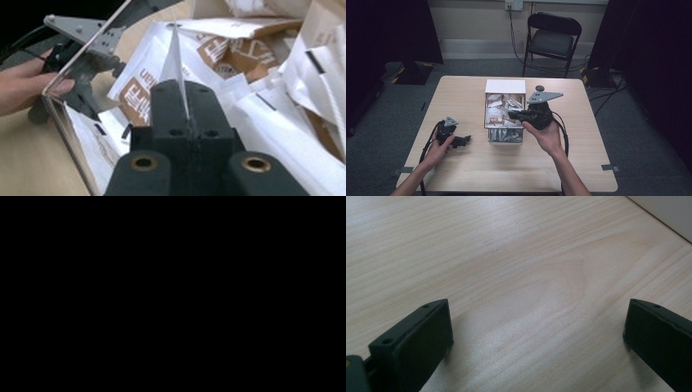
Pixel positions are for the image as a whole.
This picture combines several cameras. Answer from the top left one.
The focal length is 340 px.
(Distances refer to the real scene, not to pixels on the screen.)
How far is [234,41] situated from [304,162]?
0.066 m

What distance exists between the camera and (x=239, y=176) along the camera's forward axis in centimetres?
6.8

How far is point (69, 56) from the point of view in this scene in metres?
0.337

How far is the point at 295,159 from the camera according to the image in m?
0.113

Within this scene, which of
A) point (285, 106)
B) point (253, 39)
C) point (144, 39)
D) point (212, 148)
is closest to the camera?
point (212, 148)

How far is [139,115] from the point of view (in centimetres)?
17.6

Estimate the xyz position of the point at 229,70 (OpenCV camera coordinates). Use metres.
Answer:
(0.027, -0.013, 0.163)

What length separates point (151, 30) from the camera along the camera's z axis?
0.592 ft

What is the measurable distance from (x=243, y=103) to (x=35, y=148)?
1.125 feet

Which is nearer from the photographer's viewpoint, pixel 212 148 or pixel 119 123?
pixel 212 148

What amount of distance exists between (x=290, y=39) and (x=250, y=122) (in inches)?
2.33

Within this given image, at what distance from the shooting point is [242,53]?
0.157 meters

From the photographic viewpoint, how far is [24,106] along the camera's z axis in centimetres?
37.0

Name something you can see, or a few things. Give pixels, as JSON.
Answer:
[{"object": "white packet", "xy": [173, 61]}]

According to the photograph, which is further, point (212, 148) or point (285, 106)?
point (285, 106)

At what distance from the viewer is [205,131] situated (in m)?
0.081

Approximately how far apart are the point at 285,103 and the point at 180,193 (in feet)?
0.233

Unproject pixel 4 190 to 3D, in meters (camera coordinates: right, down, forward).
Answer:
(-0.190, 0.104, 0.369)
